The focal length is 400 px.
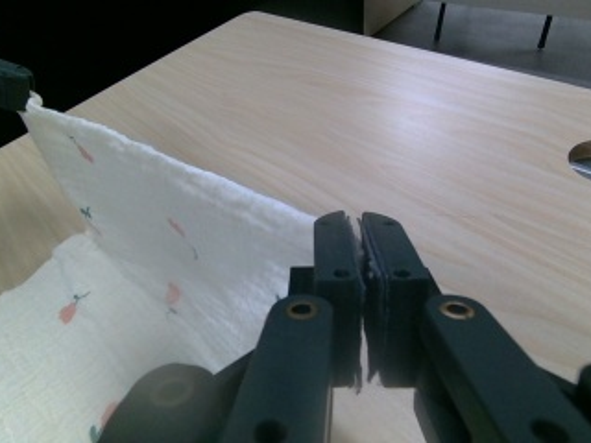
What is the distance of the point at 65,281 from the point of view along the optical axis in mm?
326

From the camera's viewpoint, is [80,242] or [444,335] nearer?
[444,335]

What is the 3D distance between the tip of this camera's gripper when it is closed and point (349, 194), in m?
0.209

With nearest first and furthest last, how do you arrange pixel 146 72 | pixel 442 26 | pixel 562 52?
1. pixel 146 72
2. pixel 562 52
3. pixel 442 26

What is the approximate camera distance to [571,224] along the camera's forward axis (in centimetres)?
25.1

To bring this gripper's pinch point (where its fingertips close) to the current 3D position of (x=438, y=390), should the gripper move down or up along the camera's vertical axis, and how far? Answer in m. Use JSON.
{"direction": "down", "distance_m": 0.020}

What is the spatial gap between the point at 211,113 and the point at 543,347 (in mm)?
382

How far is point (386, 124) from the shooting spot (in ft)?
1.199

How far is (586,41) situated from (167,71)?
1738 mm

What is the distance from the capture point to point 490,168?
30.0 centimetres

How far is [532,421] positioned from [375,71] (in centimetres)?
43.5

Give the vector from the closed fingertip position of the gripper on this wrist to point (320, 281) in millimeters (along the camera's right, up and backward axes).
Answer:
(-11, -3, 36)

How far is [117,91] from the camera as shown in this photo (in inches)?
21.50

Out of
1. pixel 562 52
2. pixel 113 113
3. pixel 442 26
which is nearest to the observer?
pixel 113 113

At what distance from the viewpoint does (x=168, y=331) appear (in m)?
0.269

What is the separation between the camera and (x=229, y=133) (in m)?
0.415

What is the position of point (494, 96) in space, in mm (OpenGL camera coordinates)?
(183, 115, -357)

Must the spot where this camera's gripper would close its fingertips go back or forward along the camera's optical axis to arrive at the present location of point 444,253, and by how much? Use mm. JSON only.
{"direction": "forward", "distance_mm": 148}

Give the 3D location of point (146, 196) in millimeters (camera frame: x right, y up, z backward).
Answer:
(-81, 14, -225)

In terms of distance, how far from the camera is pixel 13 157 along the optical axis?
490mm

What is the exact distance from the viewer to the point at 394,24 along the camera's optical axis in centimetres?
200.6

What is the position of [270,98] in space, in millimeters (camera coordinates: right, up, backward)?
(-27, 135, -444)

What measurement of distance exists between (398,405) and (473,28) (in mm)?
2028

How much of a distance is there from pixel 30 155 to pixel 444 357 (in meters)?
0.546

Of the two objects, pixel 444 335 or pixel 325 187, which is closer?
pixel 444 335

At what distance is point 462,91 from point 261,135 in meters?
0.199
